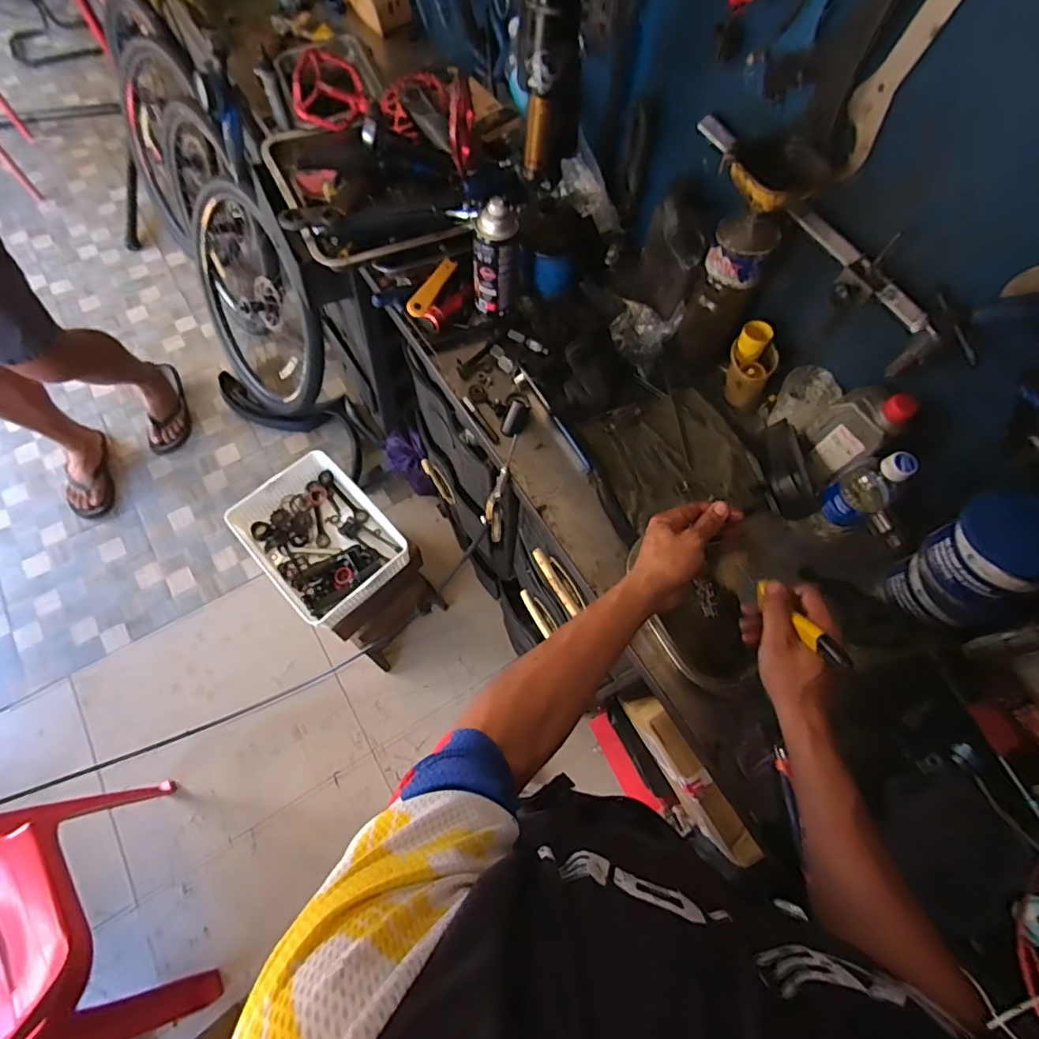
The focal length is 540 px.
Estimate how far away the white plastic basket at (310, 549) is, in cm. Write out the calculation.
Edges: (269, 478), (369, 597)
True size ≈ 33.5 cm
Size in pixels = √((369 - 269)² + (597 - 478)²) = 155 px
Distance from the camera = focal length · true size / size in pixels = 540 · 33.5 / 155 = 116.7 cm
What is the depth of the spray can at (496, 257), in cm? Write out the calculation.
Edges: (496, 196), (496, 316)
True size ≈ 17.7 cm
Size in pixels = 316 - 196 = 120 px
Distance from the camera = focal length · true size / size in pixels = 540 · 17.7 / 120 = 79.7 cm
